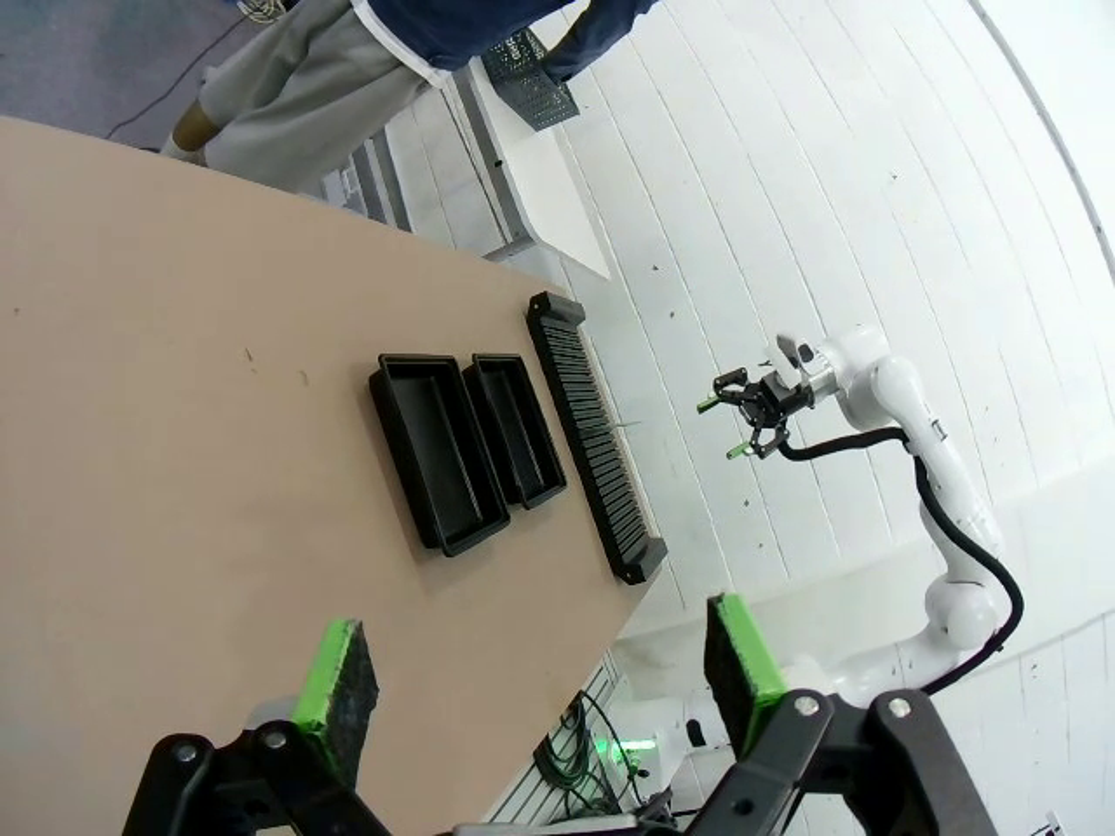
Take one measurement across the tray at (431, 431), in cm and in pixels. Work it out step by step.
Physical size: about 19.1 cm
Edges: (405, 355), (471, 546)
Apparent size = sqrt((471 - 405)^2 + (546 - 355)^2) = 202 px
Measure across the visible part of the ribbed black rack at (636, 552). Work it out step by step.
Physical size: about 47.7 cm
Edges: (547, 293), (645, 578)
Apparent size = sqrt((645 - 547)^2 + (578 - 293)^2) = 301 px
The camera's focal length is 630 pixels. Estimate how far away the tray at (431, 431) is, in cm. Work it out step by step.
Distance = focal length * physical size / apparent size = 630 * 19.1 / 202 = 59.6 cm
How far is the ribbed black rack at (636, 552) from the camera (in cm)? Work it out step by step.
Distance = focal length * physical size / apparent size = 630 * 47.7 / 301 = 99.8 cm
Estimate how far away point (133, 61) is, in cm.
130.7
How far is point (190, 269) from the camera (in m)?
0.397
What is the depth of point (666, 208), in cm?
211.4
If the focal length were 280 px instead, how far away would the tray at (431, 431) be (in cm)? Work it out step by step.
Distance = focal length * physical size / apparent size = 280 * 19.1 / 202 = 26.5 cm
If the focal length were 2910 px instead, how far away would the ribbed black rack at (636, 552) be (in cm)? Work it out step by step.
Distance = focal length * physical size / apparent size = 2910 * 47.7 / 301 = 461.2 cm
